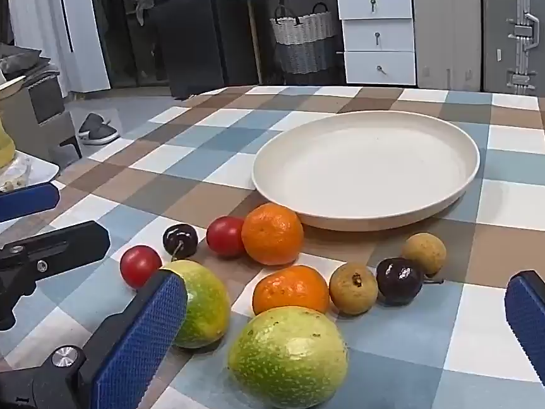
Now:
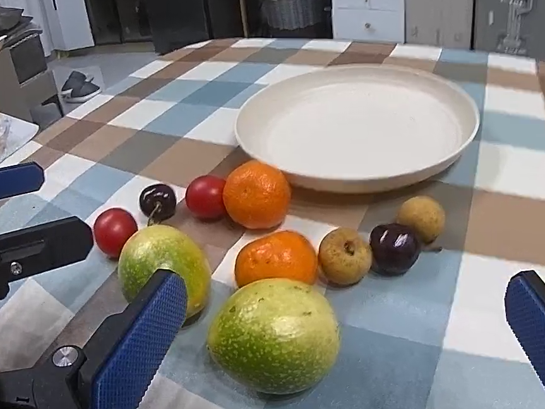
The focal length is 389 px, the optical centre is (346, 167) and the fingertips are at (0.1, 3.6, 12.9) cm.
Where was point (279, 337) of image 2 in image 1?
[292, 356]
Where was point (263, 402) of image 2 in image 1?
out of view
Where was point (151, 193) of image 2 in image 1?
[174, 233]
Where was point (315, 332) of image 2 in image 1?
[324, 351]
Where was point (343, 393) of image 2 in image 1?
out of view
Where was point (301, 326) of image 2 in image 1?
[311, 346]
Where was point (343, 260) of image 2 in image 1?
[351, 291]
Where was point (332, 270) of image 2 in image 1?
[342, 300]
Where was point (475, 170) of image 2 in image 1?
[477, 207]
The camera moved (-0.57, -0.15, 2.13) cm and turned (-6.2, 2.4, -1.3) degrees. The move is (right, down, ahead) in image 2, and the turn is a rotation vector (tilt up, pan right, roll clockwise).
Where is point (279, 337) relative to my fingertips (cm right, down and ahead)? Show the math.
Match in image 1: (292, 356)
Lens distortion: too large to triangulate
Depth by eye ≈ 13.1 cm
Right of the camera ≈ -2.4 cm
Down from the camera ≈ 6.2 cm
Offset = (right, down, depth) − fingertips = (-2.4, 6.2, 13.1) − (0.1, 3.6, 12.9) = (-2.5, 2.6, 0.2) cm
Is that point where the fingertips would close? no
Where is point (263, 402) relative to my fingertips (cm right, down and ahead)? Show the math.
Match in image 1: out of view, so can't triangulate
Depth by eye ≈ 15.1 cm
Right of the camera ≈ -3.8 cm
Down from the camera ≈ 10.7 cm
Offset = (right, down, depth) − fingertips = (-3.8, 10.7, 15.1) − (0.1, 3.6, 12.9) = (-3.9, 7.1, 2.2) cm
Is that point where the fingertips would close? no
